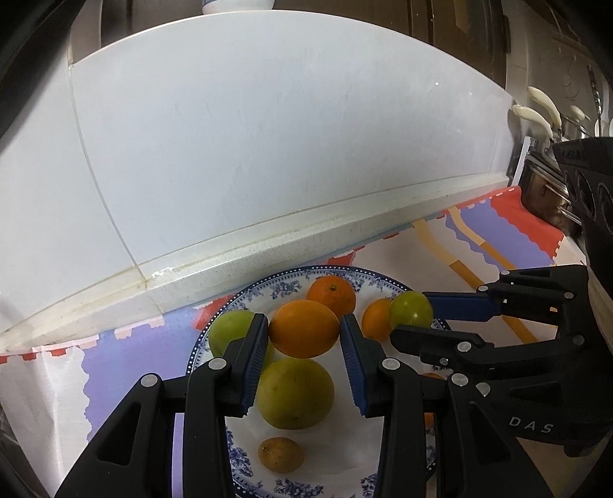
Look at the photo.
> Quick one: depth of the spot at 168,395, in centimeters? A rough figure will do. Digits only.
6
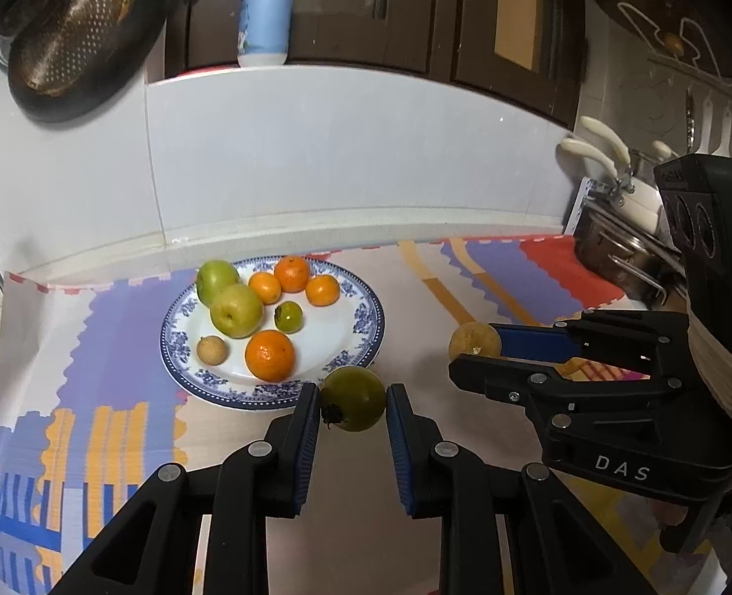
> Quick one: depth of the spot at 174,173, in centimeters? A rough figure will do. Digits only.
28
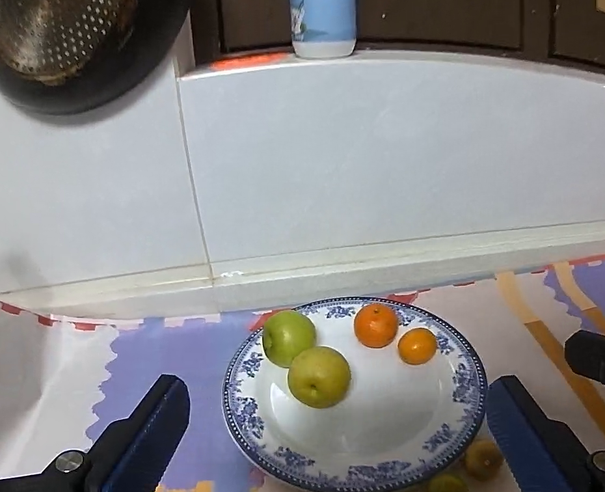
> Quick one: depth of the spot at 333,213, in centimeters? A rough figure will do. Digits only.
39
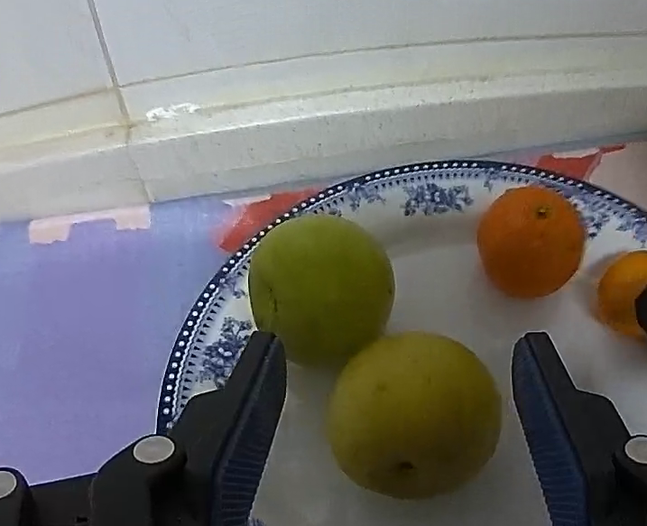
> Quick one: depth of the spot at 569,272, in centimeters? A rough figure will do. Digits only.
19
